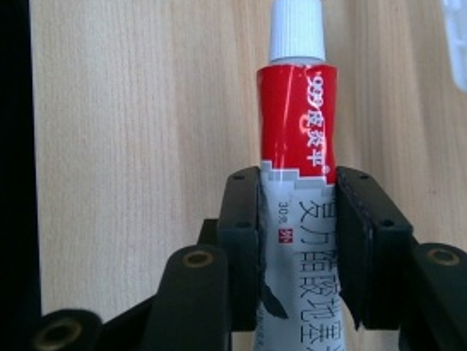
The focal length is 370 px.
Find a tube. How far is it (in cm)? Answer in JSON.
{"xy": [300, 348], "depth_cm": 9.2}
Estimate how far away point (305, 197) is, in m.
0.09
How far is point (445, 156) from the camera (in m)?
0.16
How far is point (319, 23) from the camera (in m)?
0.10
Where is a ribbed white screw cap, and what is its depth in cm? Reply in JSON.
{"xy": [298, 36], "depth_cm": 9.6}
